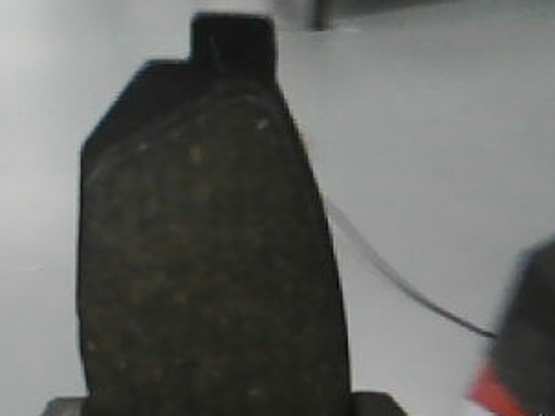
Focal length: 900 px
**Point (413, 341) — depth? No need to be exact.**
5 ft.

**How far away from the viewer does point (502, 125) sit? No need to be exact.**
Point (502, 125) sits about 8 ft away.

**I want the one farther from the camera, point (499, 413) or point (17, 98).**
Point (17, 98), by depth.

**What is the Euclidean distance between point (17, 98) and point (272, 299)? No need to be exact.**
About 8 ft apart.

**Need the closer of point (21, 54) and point (92, 405) to the camera.**
Going with point (92, 405).

**How far is point (499, 413) to point (21, 54)? No need to be exact.**
Roughly 7 ft in a straight line.

**I need the actual distance from point (502, 125) to point (92, 405), not the on-screen one. No need to be exact.**
About 8 ft.

